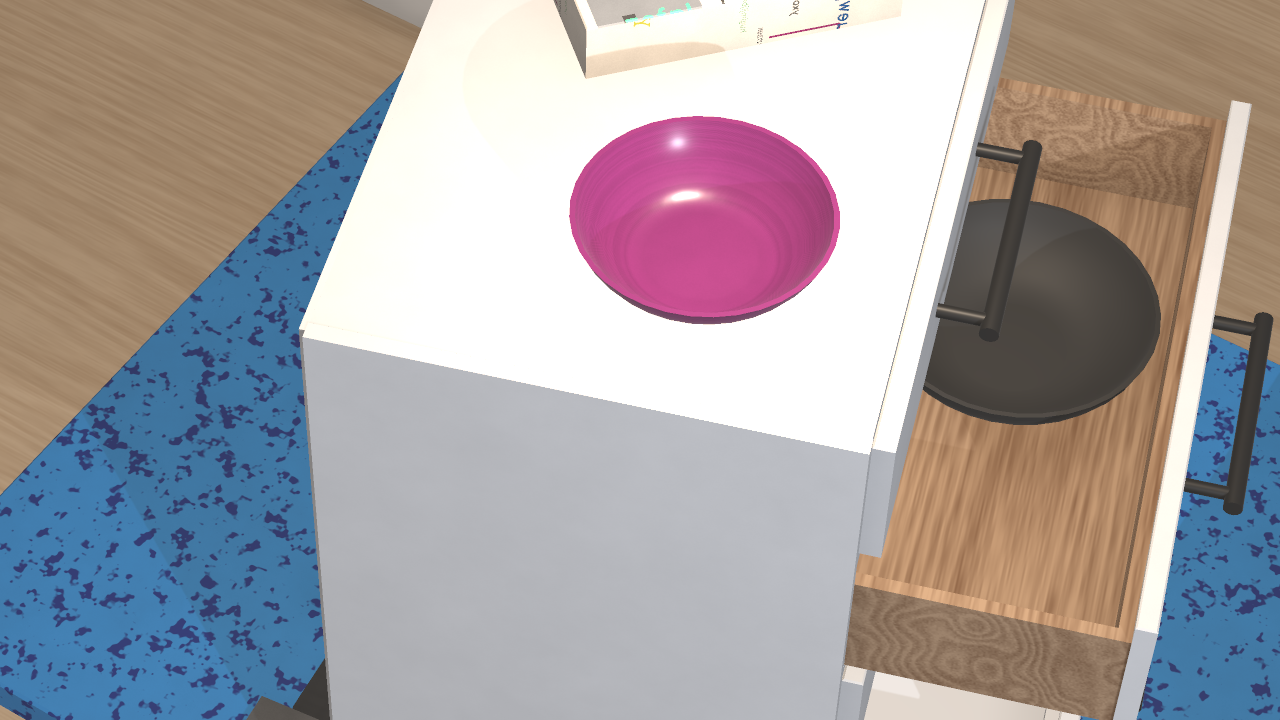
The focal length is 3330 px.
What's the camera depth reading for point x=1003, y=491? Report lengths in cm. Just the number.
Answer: 189
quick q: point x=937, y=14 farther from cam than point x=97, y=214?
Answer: no
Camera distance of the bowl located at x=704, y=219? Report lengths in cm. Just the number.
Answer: 174
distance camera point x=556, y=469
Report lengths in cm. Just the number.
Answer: 172
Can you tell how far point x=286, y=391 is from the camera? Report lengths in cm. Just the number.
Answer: 234
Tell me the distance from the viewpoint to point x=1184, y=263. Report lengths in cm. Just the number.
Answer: 196
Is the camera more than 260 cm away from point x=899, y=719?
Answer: no
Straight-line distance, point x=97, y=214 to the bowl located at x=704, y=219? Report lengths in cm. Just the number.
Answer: 186
